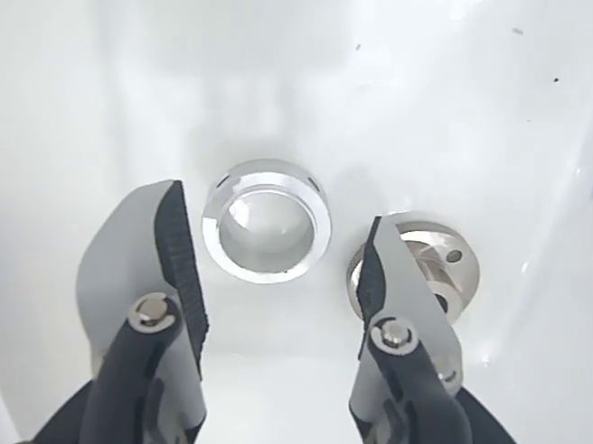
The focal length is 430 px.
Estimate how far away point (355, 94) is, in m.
0.154
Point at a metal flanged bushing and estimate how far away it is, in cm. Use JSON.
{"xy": [266, 215], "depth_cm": 17.7}
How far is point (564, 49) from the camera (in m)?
0.146
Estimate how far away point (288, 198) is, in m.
0.172
